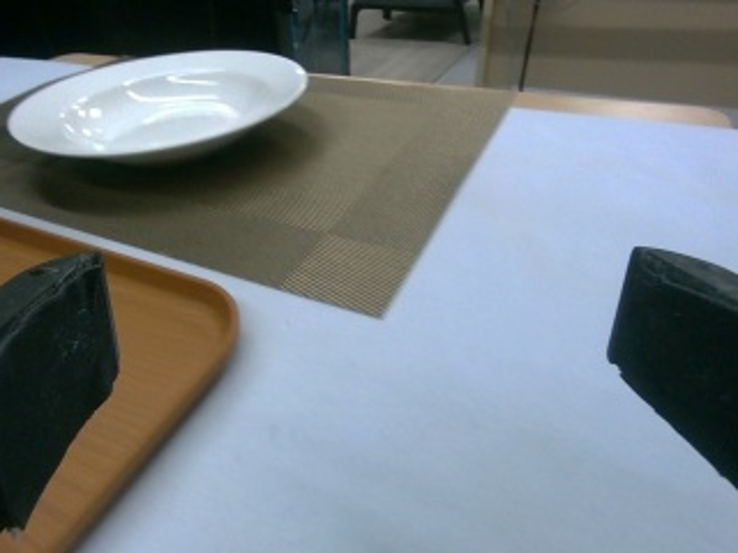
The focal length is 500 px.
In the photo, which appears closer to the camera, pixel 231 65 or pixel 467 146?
pixel 467 146

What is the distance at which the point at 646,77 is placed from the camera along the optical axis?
133.8cm

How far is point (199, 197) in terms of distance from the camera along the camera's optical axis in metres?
0.31

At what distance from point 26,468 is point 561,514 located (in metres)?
0.14

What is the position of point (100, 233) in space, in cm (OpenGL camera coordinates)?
(-15.5, 2.5, -27.7)

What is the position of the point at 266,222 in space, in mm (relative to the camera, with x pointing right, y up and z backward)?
(-59, 31, -282)

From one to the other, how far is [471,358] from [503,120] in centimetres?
24.8

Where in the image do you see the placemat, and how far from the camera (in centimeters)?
(347,173), 32.8 centimeters

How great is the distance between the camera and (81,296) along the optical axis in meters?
0.07

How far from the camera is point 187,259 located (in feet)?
0.84

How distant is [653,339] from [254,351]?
6.32 inches

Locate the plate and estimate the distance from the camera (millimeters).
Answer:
(162, 104), 411 millimeters

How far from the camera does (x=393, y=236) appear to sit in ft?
0.88

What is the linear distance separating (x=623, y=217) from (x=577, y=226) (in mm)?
27

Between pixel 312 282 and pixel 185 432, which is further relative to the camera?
pixel 312 282

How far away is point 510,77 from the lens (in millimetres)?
1439

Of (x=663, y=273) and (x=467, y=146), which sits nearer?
(x=663, y=273)

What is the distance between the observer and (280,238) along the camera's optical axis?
0.27m

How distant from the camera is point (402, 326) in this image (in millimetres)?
215
